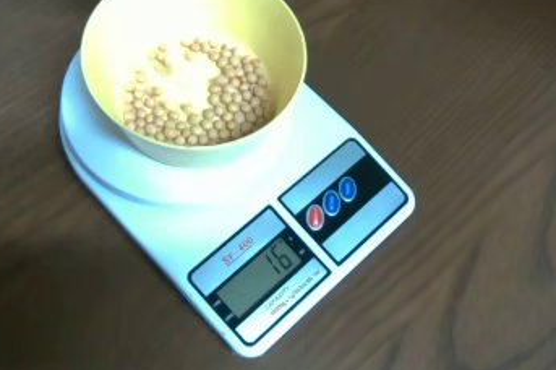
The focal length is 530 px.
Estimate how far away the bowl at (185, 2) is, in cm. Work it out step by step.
Actual span ≈ 12.0 cm
Edges: (83, 65), (305, 65)
Span in pixels = 305 - 83 = 222 px
Distance = focal length · actual span / span in pixels = 530 · 12.0 / 222 = 28.6 cm
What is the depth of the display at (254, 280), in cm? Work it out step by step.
Actual span ≈ 5.1 cm
Edges: (227, 304), (291, 249)
Span in pixels = √((291 - 227)² + (304 - 249)²) = 84 px
Distance = focal length · actual span / span in pixels = 530 · 5.1 / 84 = 32.2 cm
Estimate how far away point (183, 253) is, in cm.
30.9
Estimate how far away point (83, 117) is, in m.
0.311
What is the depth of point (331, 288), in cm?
33.1
